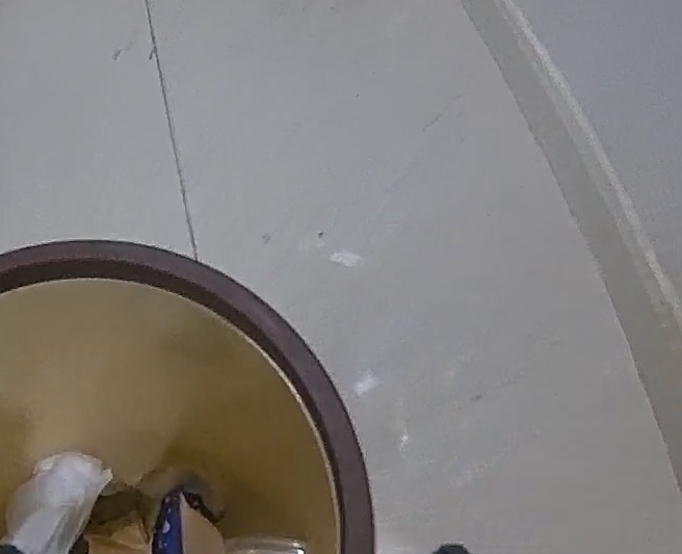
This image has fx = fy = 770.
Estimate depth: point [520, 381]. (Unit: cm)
~55.2 cm
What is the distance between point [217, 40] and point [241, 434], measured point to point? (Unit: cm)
~47.2 cm
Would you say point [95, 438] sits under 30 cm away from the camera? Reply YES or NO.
NO
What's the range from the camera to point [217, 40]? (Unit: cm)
~73.4 cm
